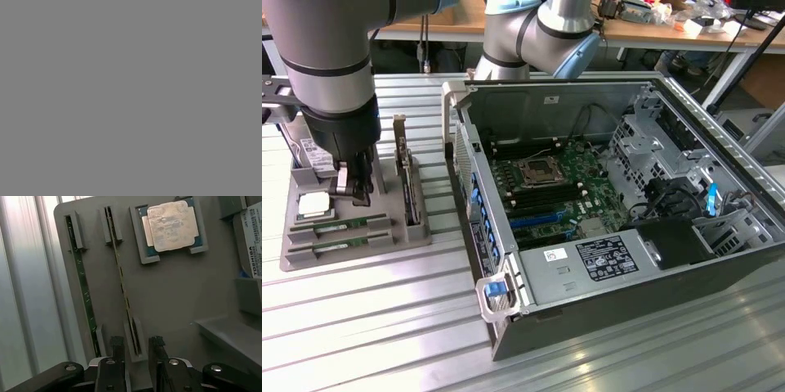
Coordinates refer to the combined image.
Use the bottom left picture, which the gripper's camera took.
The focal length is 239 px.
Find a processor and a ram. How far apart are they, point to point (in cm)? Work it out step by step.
Processor: at (171, 229), depth ≈ 22.0 cm
Ram: at (121, 275), depth ≈ 22.6 cm
Gap across the image ≈ 6.3 cm
Depth gap = 22.6 − 22.0 = 0.6 cm
Straight-line distance = √(gap across the image² + depth gap²) = √(6.3² + 0.6²) = 6.3 cm
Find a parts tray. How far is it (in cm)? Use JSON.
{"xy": [180, 298], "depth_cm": 23.4}
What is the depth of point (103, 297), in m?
0.23
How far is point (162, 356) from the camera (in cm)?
11.8
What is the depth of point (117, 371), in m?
0.10
